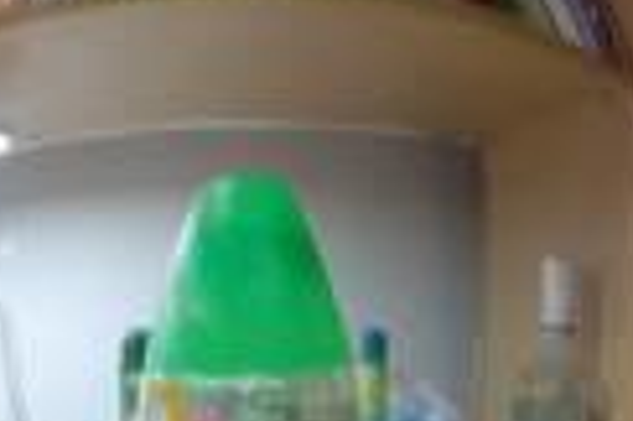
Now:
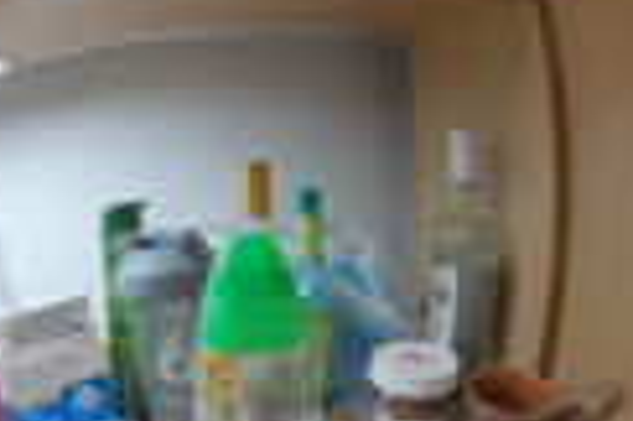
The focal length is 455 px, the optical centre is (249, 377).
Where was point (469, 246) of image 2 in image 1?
[555, 401]
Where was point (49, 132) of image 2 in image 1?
[75, 229]
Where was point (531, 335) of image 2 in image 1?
out of view
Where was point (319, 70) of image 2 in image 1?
[379, 178]
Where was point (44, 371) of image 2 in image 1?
out of view
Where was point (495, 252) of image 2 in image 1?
[586, 408]
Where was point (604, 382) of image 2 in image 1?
out of view
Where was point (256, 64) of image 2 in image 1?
[311, 169]
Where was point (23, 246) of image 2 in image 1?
[38, 356]
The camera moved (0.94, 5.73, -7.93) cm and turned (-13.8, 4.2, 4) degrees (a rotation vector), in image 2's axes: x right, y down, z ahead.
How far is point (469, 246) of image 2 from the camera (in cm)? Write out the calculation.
In image 1: (555, 401)
Lens distortion: too large to triangulate
Estimated depth ≈ 38.8 cm
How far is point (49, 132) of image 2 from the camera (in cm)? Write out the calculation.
In image 1: (75, 229)
Lens distortion: too large to triangulate
Estimated depth ≈ 54.6 cm
